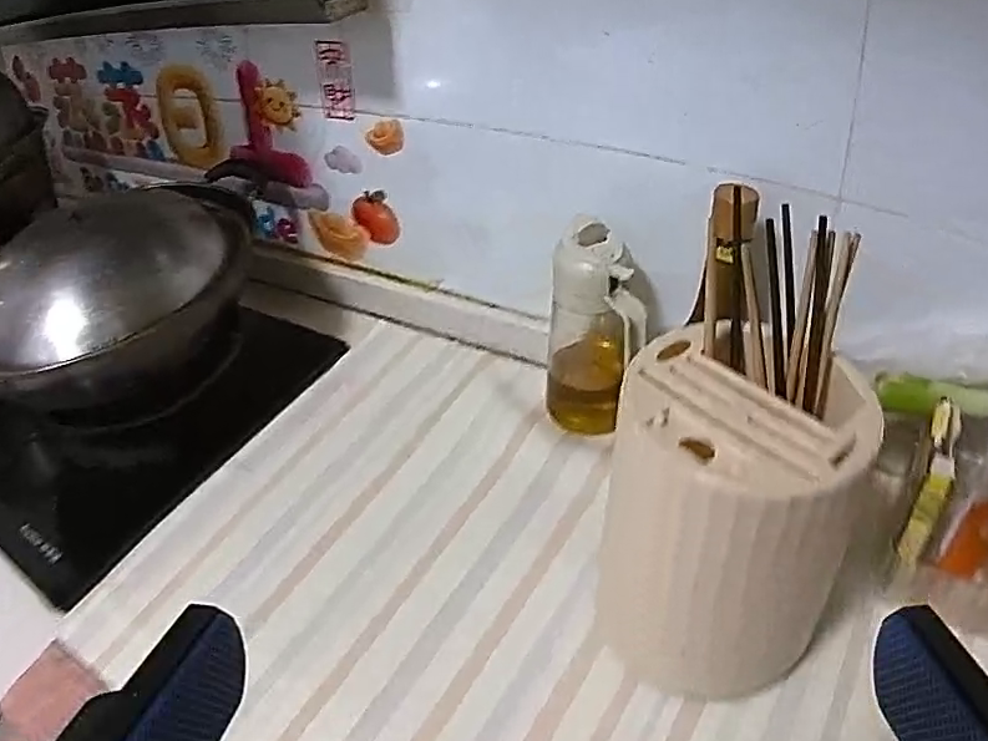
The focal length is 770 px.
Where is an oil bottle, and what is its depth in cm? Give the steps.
Position in the image: (584, 356)
Opposite edges: (592, 437), (604, 221)
Size in pixels = √((604 − 592)² + (437 − 221)²) = 216 px
Physical size ≈ 19.0 cm
Depth = focal length × physical size / size in pixels = 770 × 19.0 / 216 = 67.7 cm
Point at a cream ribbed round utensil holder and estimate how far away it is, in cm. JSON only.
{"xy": [724, 527], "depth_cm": 37.0}
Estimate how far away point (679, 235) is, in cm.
61.5
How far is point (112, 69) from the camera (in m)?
0.82
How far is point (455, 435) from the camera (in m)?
0.68
